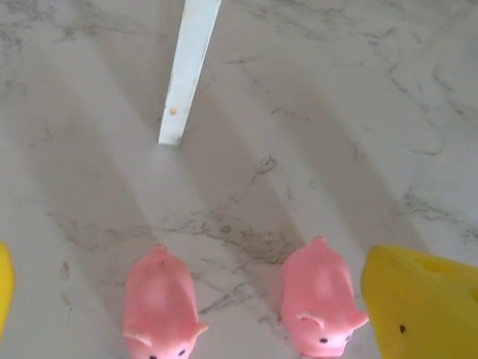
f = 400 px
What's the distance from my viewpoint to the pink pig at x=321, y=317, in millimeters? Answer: Approx. 164 mm.
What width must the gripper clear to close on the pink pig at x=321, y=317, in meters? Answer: Approx. 0.033 m.
